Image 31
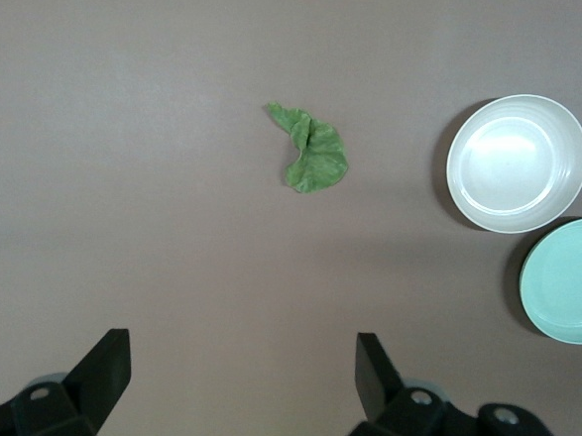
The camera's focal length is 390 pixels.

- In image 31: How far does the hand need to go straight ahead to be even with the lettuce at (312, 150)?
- Approximately 412 mm.
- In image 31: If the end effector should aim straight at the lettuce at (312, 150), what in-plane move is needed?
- Right: 76 mm, up: 109 mm.
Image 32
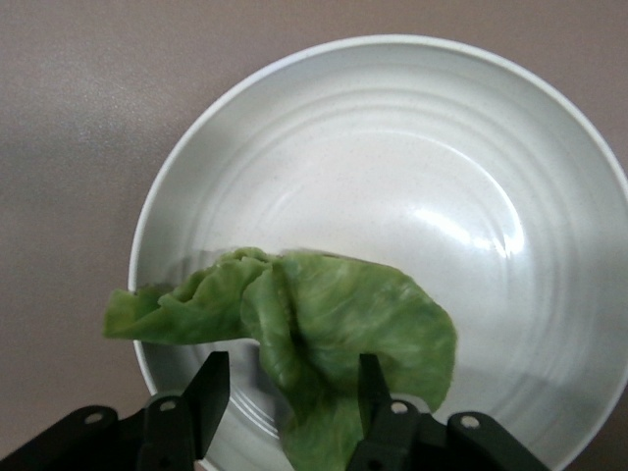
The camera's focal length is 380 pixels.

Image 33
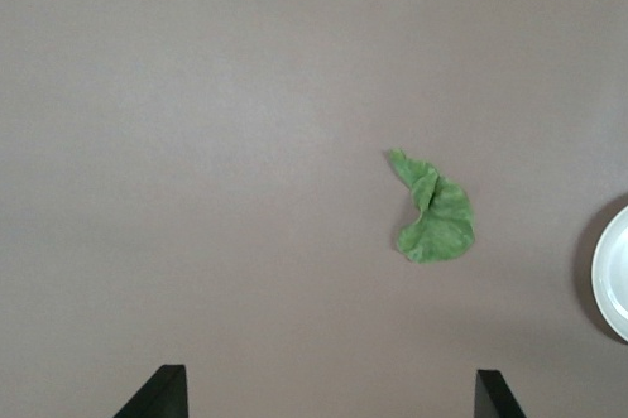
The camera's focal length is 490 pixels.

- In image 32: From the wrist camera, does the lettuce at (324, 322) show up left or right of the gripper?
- Right.
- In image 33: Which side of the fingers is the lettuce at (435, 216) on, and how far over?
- Right: 97 mm.
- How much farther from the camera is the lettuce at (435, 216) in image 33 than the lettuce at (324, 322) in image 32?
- 446 mm.
